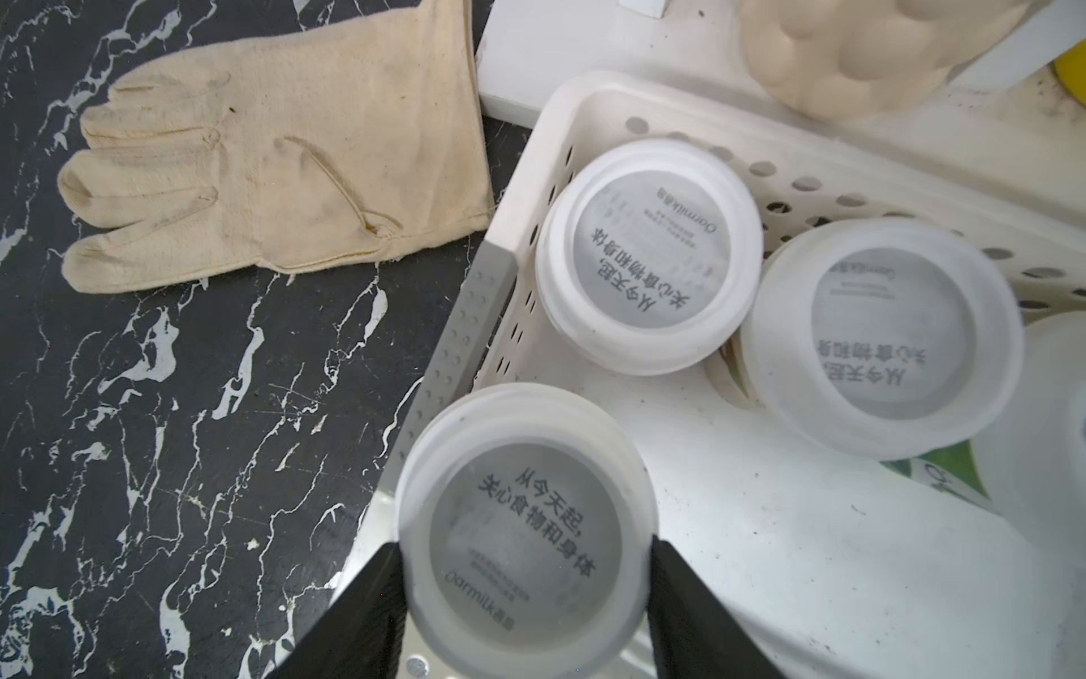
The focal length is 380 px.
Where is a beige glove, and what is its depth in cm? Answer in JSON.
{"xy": [292, 154], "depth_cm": 21.3}
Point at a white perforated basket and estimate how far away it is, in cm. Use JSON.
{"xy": [873, 578], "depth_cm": 17.4}
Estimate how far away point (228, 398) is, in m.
0.213
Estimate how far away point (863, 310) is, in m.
0.121
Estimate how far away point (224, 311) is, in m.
0.219
